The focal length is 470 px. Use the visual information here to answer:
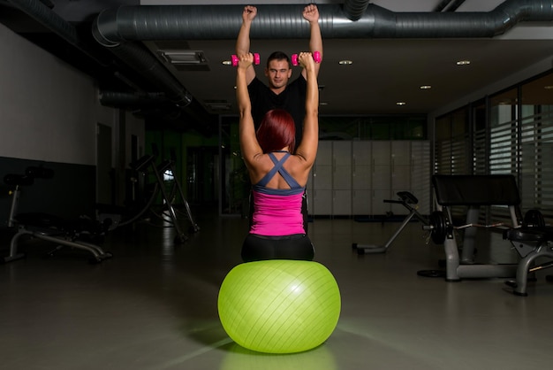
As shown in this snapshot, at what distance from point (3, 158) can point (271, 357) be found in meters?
4.77

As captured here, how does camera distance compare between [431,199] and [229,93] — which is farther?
[431,199]

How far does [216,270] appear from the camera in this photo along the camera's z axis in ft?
14.2

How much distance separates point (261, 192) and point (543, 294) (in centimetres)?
249

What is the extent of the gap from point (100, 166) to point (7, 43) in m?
3.60

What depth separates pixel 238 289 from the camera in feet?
6.68

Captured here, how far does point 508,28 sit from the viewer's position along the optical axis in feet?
15.3

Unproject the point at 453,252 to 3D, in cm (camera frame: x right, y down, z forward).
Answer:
(144, 55, 385)

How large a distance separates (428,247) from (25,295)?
4493 millimetres

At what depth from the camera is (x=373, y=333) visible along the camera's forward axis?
2.50 m

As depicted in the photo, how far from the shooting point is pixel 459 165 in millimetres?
9406

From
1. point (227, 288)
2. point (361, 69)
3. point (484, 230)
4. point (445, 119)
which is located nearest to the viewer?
point (227, 288)

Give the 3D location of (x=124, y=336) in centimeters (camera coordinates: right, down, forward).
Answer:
(-79, 78, 245)

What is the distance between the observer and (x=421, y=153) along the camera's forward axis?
11047 millimetres

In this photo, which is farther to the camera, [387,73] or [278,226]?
[387,73]

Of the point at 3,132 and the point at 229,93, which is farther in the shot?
the point at 229,93

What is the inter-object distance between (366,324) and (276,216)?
97 cm

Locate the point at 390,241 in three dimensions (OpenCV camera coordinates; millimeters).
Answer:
(1300, 637, 5371)

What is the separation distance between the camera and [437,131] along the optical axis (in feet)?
35.6

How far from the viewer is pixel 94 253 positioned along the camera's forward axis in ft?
15.6

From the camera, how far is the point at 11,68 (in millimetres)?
5785

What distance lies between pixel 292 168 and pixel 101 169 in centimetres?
780

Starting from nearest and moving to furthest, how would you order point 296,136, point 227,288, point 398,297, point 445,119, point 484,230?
point 227,288
point 296,136
point 398,297
point 484,230
point 445,119
